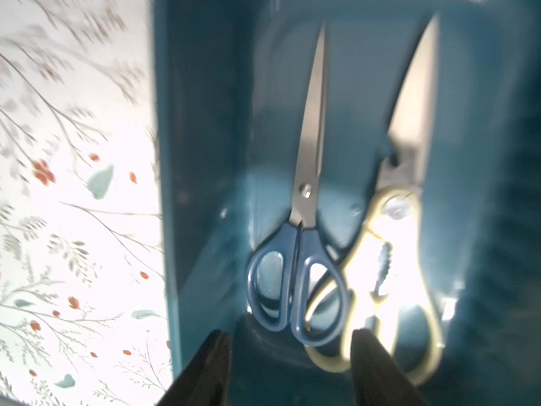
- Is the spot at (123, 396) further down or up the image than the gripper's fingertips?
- down
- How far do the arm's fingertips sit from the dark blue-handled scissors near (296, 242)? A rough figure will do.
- about 6 centimetres
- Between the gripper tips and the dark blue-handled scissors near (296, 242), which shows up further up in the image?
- the dark blue-handled scissors near (296, 242)
